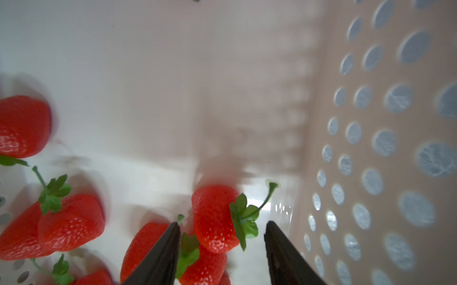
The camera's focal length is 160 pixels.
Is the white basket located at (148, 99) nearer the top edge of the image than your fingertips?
Yes.
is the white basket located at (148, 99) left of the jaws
yes
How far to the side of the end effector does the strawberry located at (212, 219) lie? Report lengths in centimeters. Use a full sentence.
I need to move sideways to line up with the strawberry located at (212, 219), and the move is 0.8cm left.
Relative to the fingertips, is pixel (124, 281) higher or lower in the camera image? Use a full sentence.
In the camera image, pixel (124, 281) appears lower than the fingertips.
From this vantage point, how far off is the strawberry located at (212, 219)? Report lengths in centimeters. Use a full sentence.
The strawberry located at (212, 219) sits 11.0cm from the camera.
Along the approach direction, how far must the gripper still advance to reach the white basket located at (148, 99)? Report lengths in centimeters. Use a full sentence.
The forward distance from the fingertips along the gripper's pointing direction to the white basket located at (148, 99) is 5.4cm.
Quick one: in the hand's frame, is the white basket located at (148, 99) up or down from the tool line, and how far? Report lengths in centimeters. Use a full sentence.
The TCP, moving up or down in the gripper's own frame to center on the white basket located at (148, 99), needs to go 6.1cm up.
